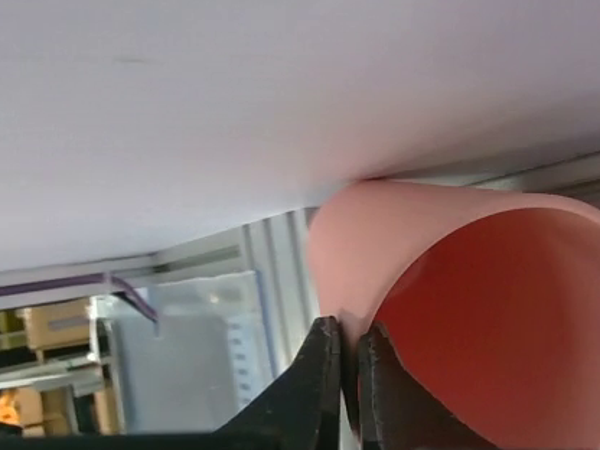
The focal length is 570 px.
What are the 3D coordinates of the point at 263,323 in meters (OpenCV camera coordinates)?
(-0.024, 0.066, 0.376)

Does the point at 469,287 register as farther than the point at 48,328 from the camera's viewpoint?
No

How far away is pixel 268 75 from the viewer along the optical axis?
3.74 inches

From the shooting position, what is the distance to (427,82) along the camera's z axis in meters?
0.105

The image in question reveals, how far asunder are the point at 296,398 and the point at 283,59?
54 mm

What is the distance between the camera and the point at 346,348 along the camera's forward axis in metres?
0.126

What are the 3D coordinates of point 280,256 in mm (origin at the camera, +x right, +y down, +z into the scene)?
(-11, 19, 349)

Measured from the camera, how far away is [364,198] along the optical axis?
197 millimetres

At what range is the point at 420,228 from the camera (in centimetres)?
12.5

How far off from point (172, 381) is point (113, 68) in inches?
20.25

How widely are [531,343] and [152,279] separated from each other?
0.459m

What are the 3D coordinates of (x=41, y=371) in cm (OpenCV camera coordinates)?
(-114.6, 65.3, 255.8)

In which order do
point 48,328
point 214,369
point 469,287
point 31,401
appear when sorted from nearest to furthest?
point 469,287, point 214,369, point 48,328, point 31,401

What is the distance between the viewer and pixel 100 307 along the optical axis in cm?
78.4

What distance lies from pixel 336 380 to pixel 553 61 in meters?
0.068

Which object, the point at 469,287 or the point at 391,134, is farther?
the point at 469,287

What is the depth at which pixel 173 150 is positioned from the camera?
14.3 cm

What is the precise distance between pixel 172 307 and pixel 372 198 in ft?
1.264

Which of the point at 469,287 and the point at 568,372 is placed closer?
the point at 568,372

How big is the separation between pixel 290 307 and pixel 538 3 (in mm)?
284

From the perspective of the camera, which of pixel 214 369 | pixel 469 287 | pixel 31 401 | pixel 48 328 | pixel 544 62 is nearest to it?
pixel 544 62

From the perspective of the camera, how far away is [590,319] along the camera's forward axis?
6.04 inches

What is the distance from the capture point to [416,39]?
8.5cm
